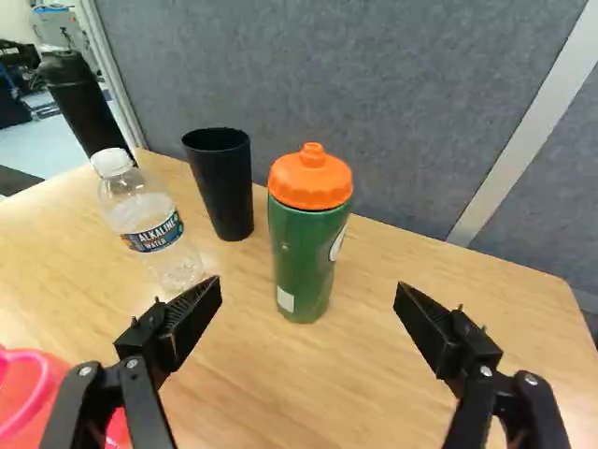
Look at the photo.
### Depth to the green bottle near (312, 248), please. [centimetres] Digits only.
19.3

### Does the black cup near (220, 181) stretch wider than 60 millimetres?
yes

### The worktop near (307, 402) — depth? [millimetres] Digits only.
232

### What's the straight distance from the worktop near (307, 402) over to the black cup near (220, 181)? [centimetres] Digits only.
28.4

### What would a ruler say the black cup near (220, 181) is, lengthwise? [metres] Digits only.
0.174

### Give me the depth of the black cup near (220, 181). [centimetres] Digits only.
30.5

